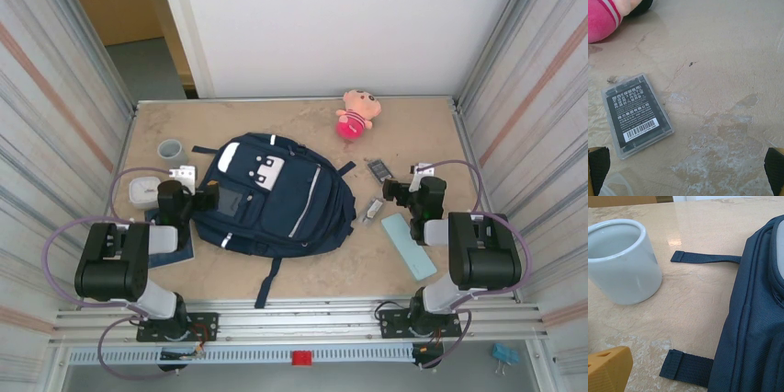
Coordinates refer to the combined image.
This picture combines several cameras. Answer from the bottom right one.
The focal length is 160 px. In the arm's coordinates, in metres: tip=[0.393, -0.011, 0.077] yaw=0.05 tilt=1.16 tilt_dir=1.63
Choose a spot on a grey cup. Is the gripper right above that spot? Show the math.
Grey cup: pixel (617, 261)
Going straight down, the gripper lands at: (711, 361)
Gap right in the picture ≈ -0.087 m
Gap up in the picture ≈ 0.083 m
Picture right, in the arm's axes = (cos(yaw), sin(yaw)) = (cos(0.05), sin(0.05)) = (0.999, 0.050)
Picture up, in the arm's axes = (-sin(yaw), cos(yaw)) = (-0.050, 0.999)
Move = gap right * picture right + gap up * picture up = -0.087 * (0.999, 0.050) + 0.083 * (-0.050, 0.999) = (-0.091, 0.079) m
New position = tip + move = (0.393, -0.011) + (-0.091, 0.079) = (0.302, 0.068) m
Distance to move = sqrt((-0.091)^2 + 0.079^2) = 0.121 m
Lined up (within 0.02 m)? 0.121 >= 0.02, so no
